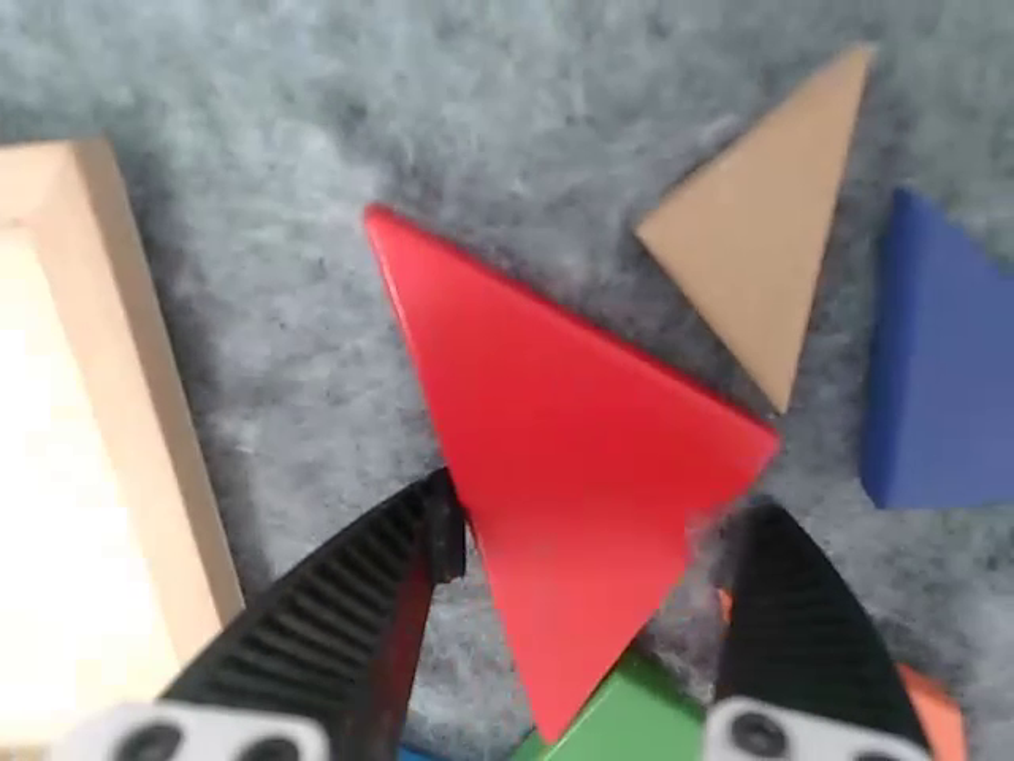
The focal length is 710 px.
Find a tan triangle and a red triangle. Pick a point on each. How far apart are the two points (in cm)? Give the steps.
Tan triangle: pixel (769, 256), depth: about 9.4 cm
Red triangle: pixel (569, 444), depth: about 10.5 cm
Offset in the image plane: about 3.6 cm
Depth offset = 10.5 - 9.4 = 1.1 cm
Straight-line distance = sqrt(offset in the image plane^2 + depth offset^2) = sqrt(3.6^2 + 1.1^2) = 3.8 cm
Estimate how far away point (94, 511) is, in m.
0.12
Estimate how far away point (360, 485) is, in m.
0.12
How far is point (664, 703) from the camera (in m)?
0.12
